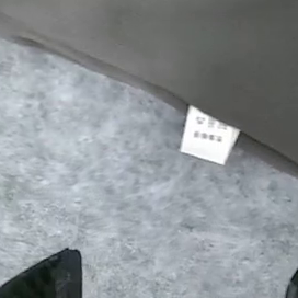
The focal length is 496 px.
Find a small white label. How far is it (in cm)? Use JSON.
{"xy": [208, 136], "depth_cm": 15.2}
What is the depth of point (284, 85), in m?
0.15
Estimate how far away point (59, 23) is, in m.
0.14
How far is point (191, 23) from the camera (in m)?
0.14
